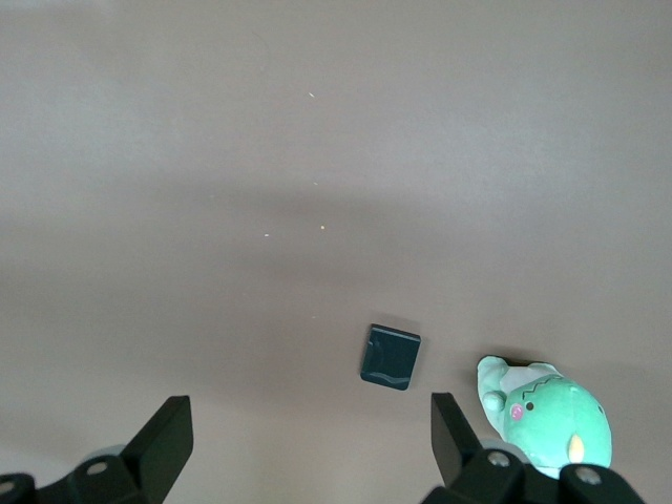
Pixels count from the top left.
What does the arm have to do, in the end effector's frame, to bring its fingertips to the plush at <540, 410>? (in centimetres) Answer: Move the gripper 22 centimetres right, 13 centimetres down and 23 centimetres forward.
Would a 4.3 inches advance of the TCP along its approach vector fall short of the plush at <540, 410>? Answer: Yes.
